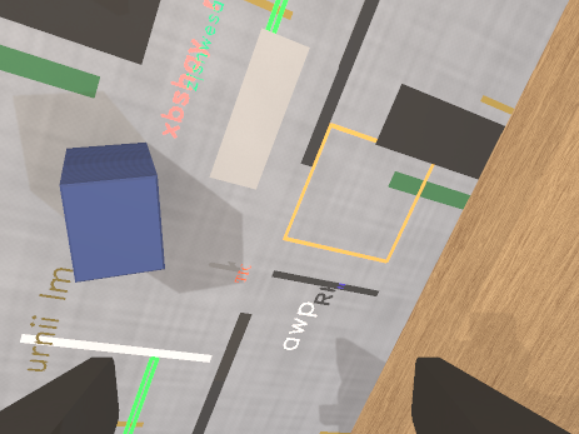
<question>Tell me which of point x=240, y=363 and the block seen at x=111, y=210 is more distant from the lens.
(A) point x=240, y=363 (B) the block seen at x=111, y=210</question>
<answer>A</answer>
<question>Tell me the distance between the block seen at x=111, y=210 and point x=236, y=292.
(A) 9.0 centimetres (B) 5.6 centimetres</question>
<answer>A</answer>
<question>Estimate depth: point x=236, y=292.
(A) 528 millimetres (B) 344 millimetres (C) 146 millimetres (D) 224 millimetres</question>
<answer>D</answer>
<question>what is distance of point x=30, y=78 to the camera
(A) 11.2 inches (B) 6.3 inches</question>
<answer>B</answer>
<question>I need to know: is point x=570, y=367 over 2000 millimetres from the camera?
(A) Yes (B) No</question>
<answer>B</answer>
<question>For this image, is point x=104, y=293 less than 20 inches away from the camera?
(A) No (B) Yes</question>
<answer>B</answer>
